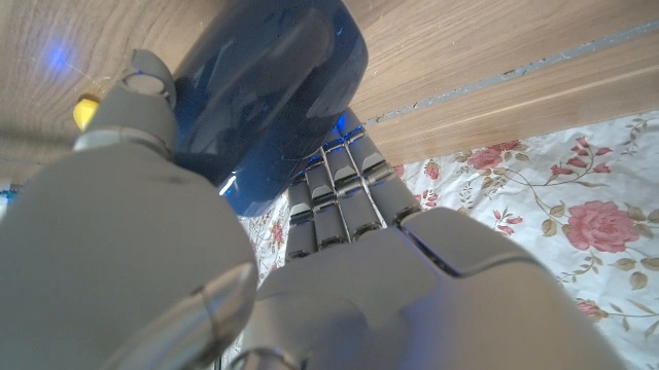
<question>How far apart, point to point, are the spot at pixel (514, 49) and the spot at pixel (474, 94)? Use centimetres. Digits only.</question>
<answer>7.4</answer>
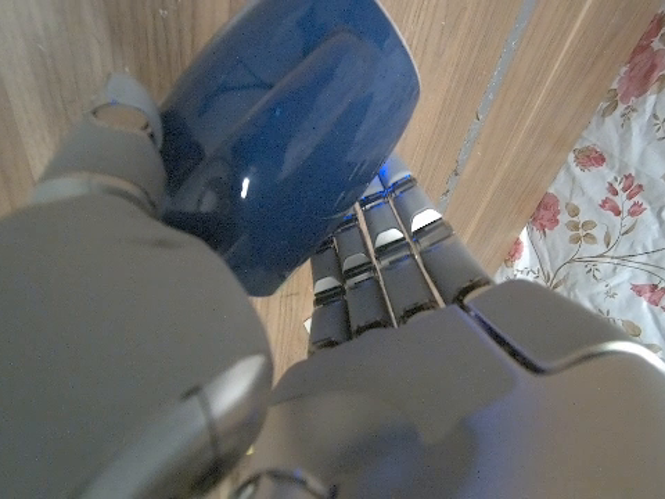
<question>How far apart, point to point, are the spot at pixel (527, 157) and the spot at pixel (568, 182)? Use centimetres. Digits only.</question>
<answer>12.3</answer>
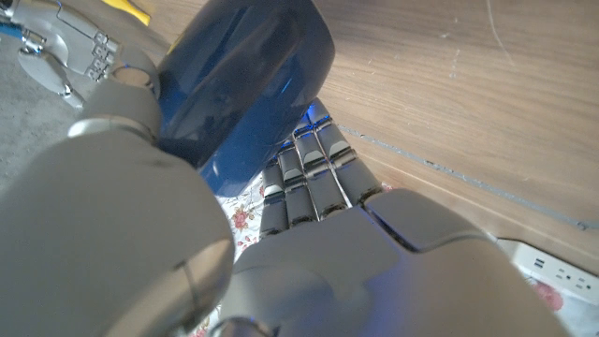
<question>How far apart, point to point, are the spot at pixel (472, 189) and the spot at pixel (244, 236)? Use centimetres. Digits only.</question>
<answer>58.1</answer>
